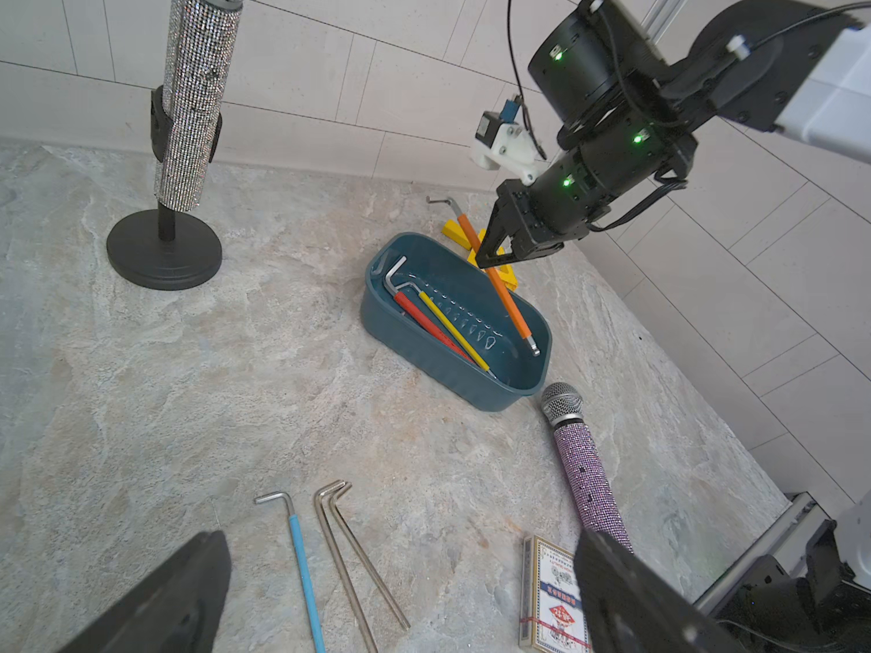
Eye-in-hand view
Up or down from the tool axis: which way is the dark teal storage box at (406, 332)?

Down.

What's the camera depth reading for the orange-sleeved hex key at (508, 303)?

0.484 m.

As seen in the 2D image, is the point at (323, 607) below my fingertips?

Yes.

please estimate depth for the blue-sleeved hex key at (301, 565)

0.293 m.

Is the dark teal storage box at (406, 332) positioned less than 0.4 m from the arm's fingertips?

Yes.

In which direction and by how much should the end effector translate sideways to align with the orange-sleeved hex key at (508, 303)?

0.127 m right.

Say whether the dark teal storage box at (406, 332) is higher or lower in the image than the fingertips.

Higher.

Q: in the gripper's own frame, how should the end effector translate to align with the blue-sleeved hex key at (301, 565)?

0.079 m left, 0.199 m down.

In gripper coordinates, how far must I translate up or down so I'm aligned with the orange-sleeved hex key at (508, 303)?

0.113 m down.

